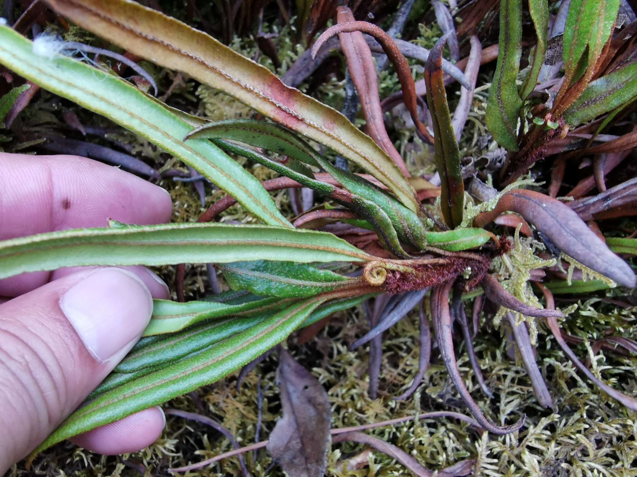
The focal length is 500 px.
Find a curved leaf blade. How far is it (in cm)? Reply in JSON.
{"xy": [183, 374], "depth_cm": 8.5}
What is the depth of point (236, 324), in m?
0.093
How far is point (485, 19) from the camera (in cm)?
11.1
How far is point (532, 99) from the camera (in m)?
0.092
